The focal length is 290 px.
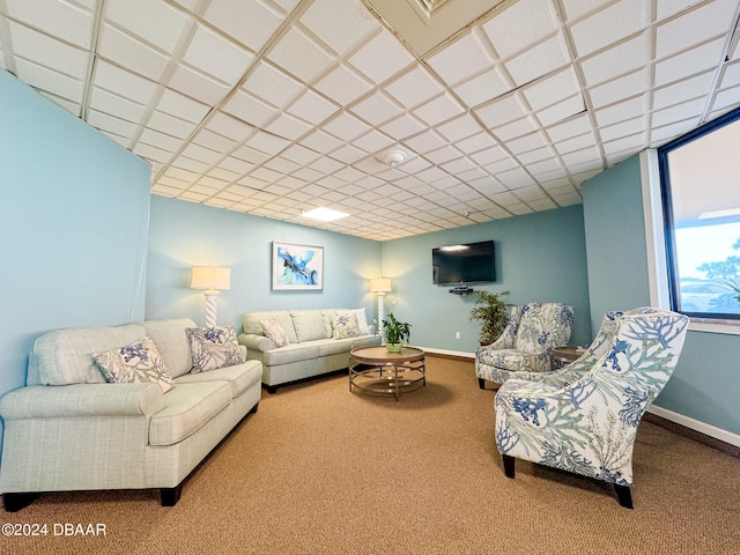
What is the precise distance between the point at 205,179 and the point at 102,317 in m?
1.63

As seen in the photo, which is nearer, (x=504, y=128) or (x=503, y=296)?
(x=504, y=128)

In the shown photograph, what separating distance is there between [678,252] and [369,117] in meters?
2.82

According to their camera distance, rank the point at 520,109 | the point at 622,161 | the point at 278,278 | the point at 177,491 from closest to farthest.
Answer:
the point at 177,491 < the point at 520,109 < the point at 622,161 < the point at 278,278

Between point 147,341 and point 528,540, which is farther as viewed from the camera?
point 147,341

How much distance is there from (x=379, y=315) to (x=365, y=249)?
1.44 metres

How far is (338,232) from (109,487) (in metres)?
4.64

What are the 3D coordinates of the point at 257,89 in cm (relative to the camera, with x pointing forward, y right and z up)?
(178, -69, 115)

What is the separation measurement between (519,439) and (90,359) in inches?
104

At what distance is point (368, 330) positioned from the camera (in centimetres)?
504

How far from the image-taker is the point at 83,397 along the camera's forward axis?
1530mm

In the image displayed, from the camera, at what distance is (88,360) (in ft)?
5.82

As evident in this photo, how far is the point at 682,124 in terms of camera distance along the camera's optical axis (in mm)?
2184

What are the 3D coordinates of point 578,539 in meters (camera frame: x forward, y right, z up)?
(1.31, 0.94, -1.17)

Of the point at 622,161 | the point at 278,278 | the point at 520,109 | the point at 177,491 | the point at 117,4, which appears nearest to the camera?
the point at 117,4

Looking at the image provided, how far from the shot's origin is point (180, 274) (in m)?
3.73

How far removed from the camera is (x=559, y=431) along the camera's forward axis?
5.28 ft

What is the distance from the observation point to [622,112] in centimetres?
204

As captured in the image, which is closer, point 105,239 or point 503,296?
point 105,239

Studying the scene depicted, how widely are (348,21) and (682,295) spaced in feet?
10.6

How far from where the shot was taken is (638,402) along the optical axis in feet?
4.87

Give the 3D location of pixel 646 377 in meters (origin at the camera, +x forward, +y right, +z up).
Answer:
(1.46, 1.39, -0.50)

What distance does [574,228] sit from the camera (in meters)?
4.22
